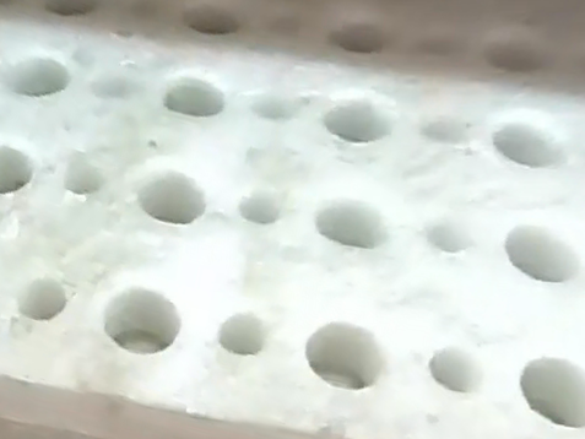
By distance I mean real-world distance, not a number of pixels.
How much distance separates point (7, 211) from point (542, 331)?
0.640ft

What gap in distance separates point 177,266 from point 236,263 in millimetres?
21

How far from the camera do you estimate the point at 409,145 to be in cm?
36.1

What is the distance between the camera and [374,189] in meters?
0.340

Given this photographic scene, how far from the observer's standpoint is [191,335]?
278 millimetres

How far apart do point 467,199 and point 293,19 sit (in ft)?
0.438

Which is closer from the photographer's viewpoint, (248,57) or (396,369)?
(396,369)

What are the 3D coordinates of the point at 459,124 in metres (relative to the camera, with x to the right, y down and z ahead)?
(0.067, -0.039, 0.376)

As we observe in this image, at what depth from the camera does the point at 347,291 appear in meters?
0.301

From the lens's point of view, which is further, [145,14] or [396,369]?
[145,14]

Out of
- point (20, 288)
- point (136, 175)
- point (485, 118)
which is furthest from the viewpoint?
point (485, 118)

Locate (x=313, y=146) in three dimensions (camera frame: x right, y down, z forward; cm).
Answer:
(0.6, -3.0, 35.3)

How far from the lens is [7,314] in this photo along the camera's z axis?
26.9 centimetres

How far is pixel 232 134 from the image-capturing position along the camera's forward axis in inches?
13.85

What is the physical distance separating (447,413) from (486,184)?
4.37 inches

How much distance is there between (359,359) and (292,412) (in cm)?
3.3

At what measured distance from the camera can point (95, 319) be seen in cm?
27.5

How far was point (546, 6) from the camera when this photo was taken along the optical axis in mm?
449

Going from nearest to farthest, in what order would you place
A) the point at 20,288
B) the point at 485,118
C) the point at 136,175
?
1. the point at 20,288
2. the point at 136,175
3. the point at 485,118

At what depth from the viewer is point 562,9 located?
17.66 inches

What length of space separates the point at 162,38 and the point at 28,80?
6.9 centimetres

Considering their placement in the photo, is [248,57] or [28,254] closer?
[28,254]

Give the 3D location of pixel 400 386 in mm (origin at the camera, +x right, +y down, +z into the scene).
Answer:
(33, 55, 279)
